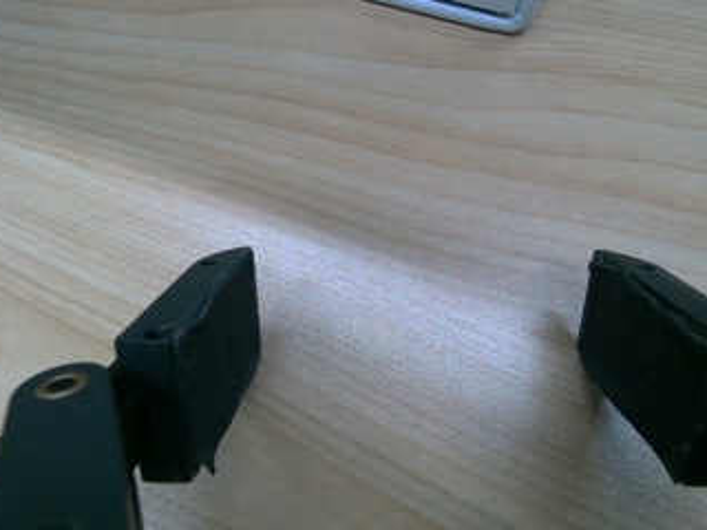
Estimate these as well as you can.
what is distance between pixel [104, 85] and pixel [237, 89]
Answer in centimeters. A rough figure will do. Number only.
4
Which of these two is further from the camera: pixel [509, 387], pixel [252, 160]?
pixel [252, 160]
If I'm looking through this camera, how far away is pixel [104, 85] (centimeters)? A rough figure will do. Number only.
15
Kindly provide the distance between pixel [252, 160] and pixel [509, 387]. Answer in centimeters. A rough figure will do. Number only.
9
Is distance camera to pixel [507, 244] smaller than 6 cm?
no
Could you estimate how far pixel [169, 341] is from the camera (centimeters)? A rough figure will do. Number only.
6
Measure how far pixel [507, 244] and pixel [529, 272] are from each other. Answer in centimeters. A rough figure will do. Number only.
1
